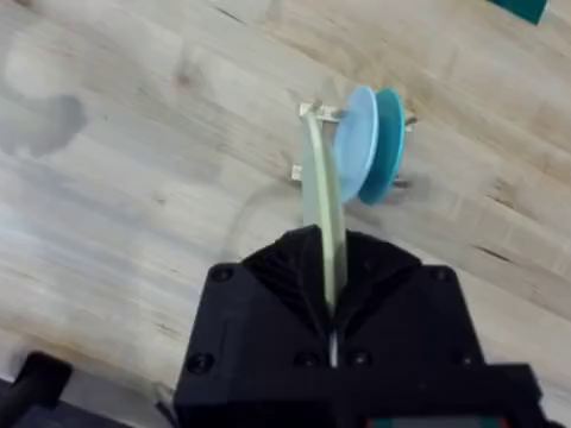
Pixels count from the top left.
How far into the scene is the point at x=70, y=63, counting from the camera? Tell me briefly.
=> Looks like 0.47 meters.
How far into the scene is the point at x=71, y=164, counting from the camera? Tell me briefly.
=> Looks like 0.47 meters.
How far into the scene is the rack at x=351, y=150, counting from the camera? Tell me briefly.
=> Looks like 0.42 meters.
